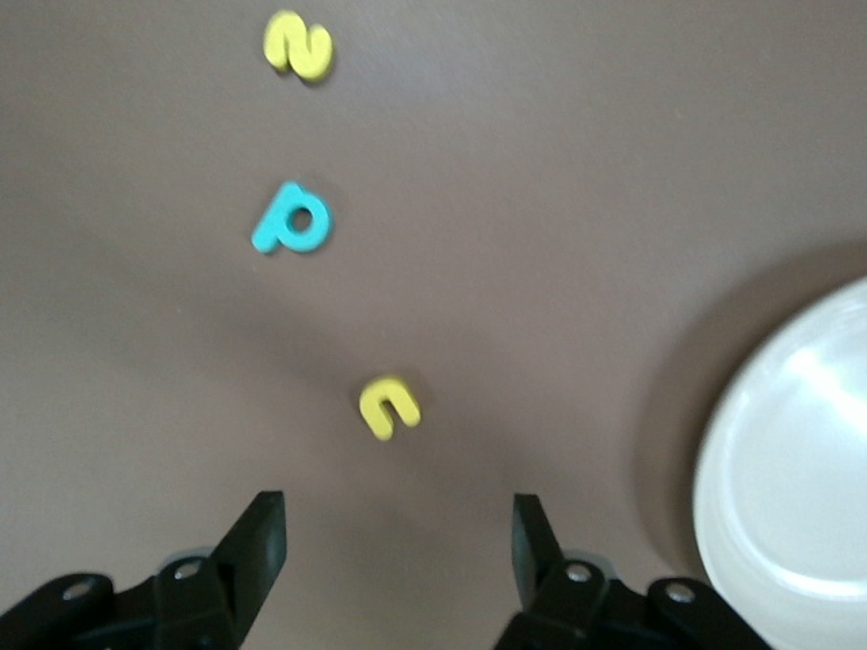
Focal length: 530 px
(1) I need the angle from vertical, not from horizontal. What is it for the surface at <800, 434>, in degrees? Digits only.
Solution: 88
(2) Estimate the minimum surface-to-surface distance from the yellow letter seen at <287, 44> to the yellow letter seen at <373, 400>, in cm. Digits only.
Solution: 12.5
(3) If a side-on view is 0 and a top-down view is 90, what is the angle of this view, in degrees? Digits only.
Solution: 78
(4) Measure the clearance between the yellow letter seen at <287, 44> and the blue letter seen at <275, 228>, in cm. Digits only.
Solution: 3.9
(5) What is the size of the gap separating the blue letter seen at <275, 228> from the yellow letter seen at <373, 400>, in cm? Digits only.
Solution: 6.3
